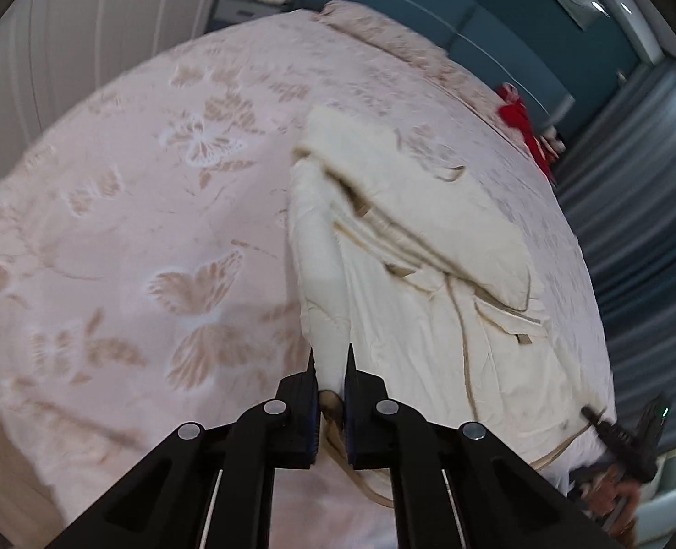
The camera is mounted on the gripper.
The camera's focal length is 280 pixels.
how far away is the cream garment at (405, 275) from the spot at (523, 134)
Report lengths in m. 1.679 m
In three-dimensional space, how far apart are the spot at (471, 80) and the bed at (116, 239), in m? 1.692 m
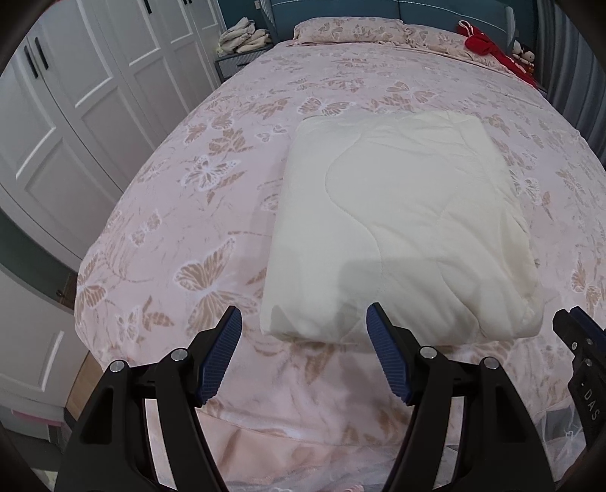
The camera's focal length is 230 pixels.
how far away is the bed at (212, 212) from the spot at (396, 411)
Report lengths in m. 0.358 m
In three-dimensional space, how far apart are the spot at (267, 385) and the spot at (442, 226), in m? 0.213 m
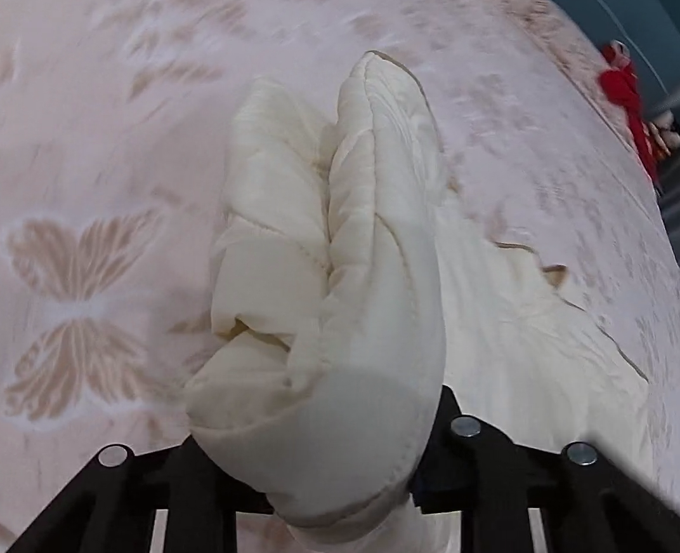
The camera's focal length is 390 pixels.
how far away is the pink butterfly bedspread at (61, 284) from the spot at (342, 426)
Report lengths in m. 0.176 m
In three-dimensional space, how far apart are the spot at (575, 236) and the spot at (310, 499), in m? 0.589 m
